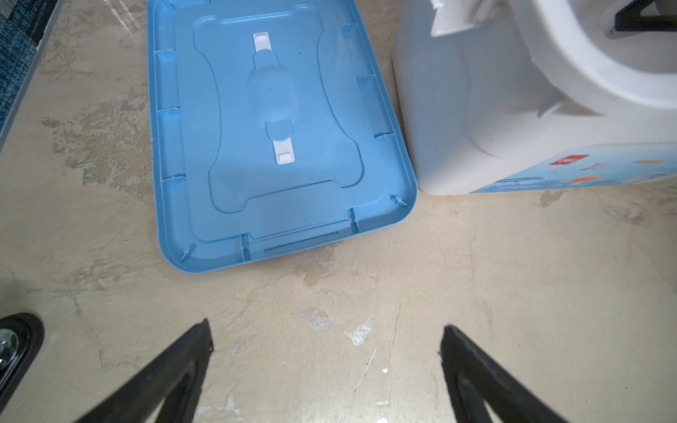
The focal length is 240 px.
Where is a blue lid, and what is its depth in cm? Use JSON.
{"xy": [283, 172], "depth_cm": 24.2}
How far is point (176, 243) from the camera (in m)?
0.218
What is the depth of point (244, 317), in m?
0.210
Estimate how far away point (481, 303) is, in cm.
22.5
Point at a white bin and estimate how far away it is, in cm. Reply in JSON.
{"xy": [539, 97], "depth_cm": 10.4}
